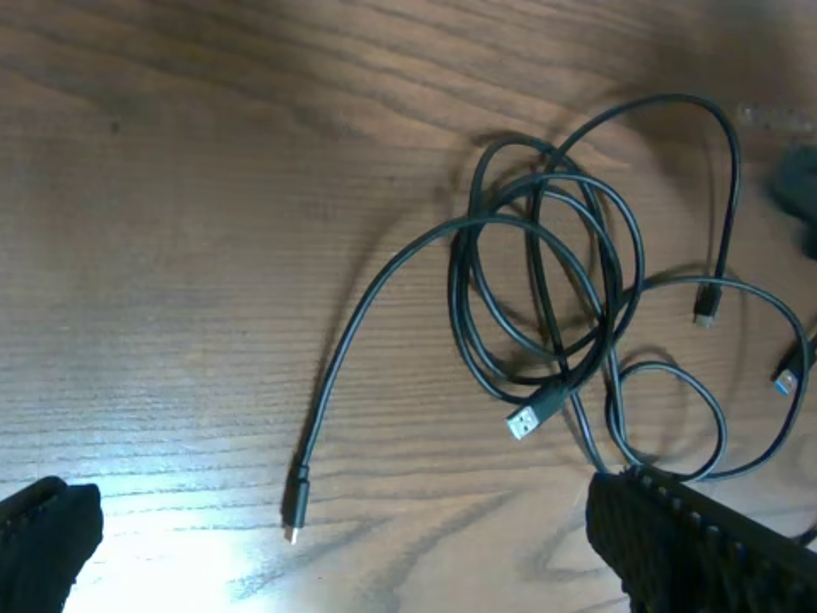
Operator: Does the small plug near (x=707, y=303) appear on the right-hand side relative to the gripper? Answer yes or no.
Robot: yes
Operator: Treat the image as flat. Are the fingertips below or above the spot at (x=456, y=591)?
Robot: above
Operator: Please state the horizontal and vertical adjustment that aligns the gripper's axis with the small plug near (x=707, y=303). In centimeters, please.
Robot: 23.2 centimeters right / 8.0 centimeters down
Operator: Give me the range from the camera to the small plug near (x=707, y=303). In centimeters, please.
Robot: around 34.9 centimeters
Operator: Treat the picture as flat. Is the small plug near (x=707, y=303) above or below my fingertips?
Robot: above
